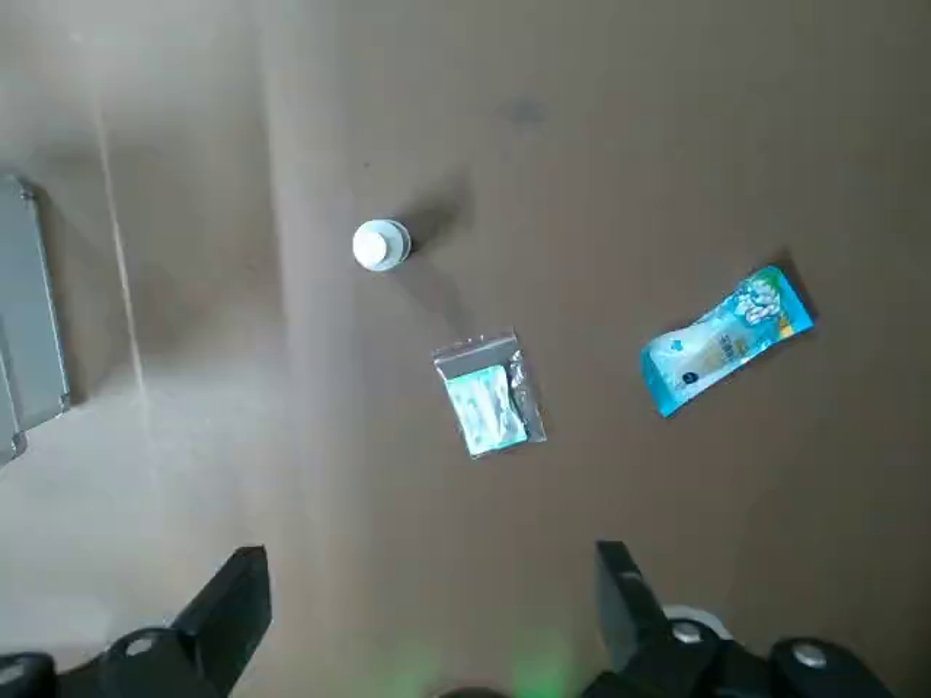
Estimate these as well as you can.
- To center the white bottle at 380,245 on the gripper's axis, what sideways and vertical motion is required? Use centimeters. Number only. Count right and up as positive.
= [-6.6, 10.7]
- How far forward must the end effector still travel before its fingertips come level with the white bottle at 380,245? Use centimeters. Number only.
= 33.5
